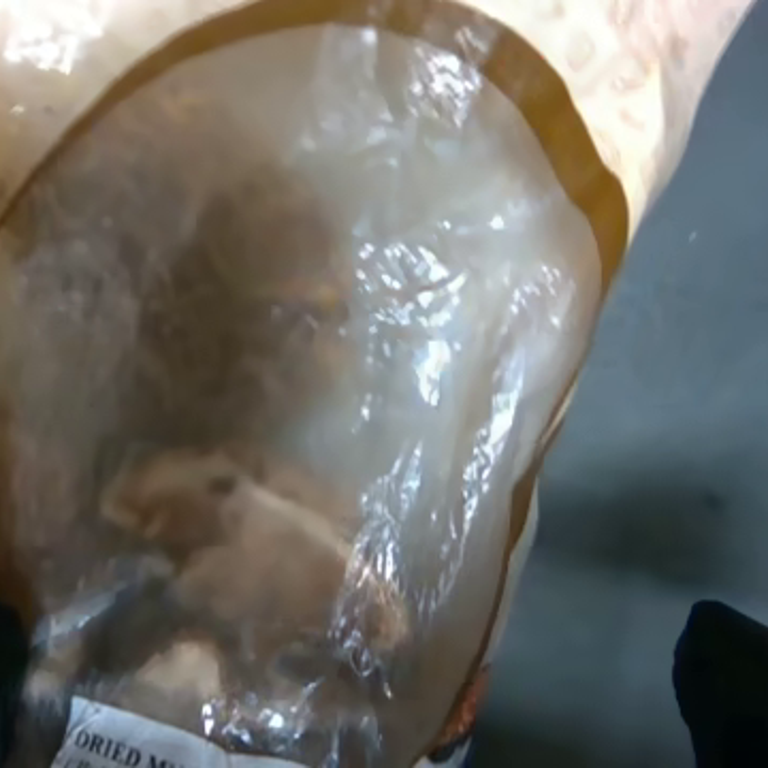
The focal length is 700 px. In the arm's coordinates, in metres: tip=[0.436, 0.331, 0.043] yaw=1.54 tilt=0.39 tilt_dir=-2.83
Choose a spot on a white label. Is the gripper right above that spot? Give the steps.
White label: at (122, 728)
Where the gripper would land: (334, 630)
Gap right in the picture ≈ -0.025 m
Gap up in the picture ≈ -0.009 m
Picture right, in the arm's axes = (cos(yaw), sin(yaw)) = (cos(1.54), sin(1.54)) = (0.031, 1.000)
Picture up, in the arm's axes = (-sin(yaw), cos(yaw)) = (-1.000, 0.031)
Move = gap right * picture right + gap up * picture up = -0.025 * (0.031, 1.000) + (-0.009) * (-1.000, 0.031) = (0.008, -0.025) m
New position = tip + move = (0.436, 0.331) + (0.008, -0.025) = (0.444, 0.306) m
Length of the move = sqrt(0.008^2 + (-0.025)^2) = 0.026 m
Lined up (within 0.02 m)? 0.026 >= 0.02, so no
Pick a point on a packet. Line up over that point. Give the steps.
Packet: at (195, 244)
Where the gripper would land: (334, 630)
Gap right in the picture ≈ -0.021 m
Gap up in the picture ≈ 0.053 m
Picture right, in the arm's axes = (cos(yaw), sin(yaw)) = (cos(1.54), sin(1.54)) = (0.031, 1.000)
Picture up, in the arm's axes = (-sin(yaw), cos(yaw)) = (-1.000, 0.031)
Move = gap right * picture right + gap up * picture up = -0.021 * (0.031, 1.000) + 0.053 * (-1.000, 0.031) = (-0.054, -0.019) m
New position = tip + move = (0.436, 0.331) + (-0.054, -0.019) = (0.382, 0.312) m
Length of the move = sqrt((-0.054)^2 + (-0.019)^2) = 0.057 m
Lined up before the move (within 0.02 m)? 0.057 >= 0.02, so no
